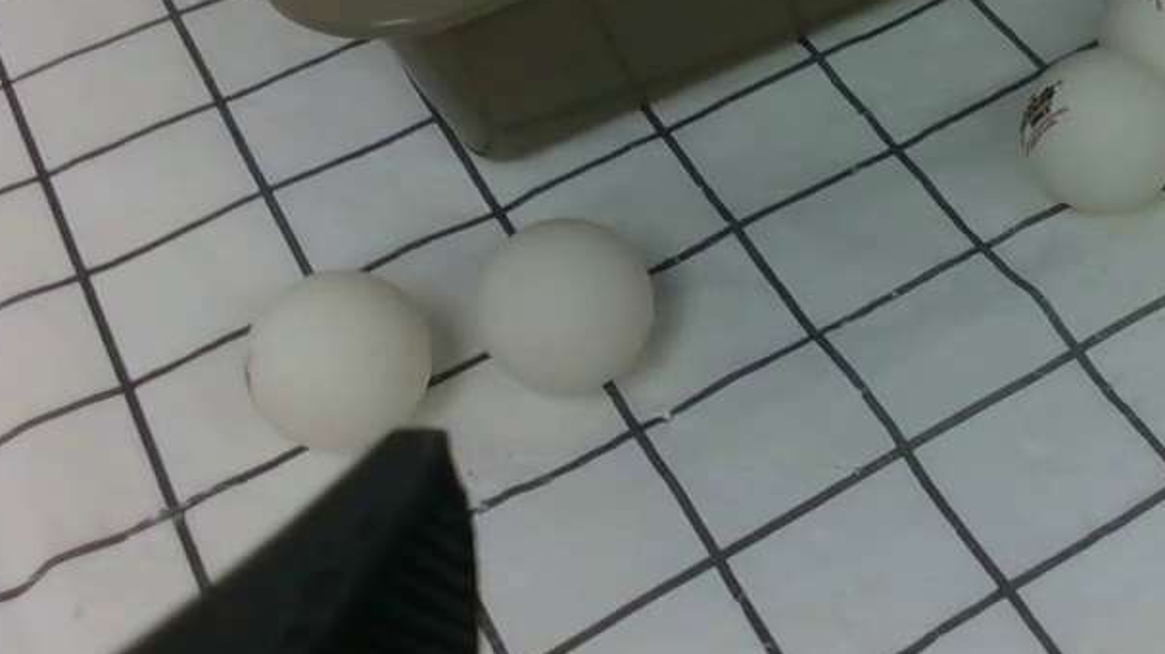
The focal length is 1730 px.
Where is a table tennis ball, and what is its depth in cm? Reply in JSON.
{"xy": [340, 332], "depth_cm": 37.7}
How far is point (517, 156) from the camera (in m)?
0.447
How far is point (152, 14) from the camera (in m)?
0.495
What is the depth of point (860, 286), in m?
0.415
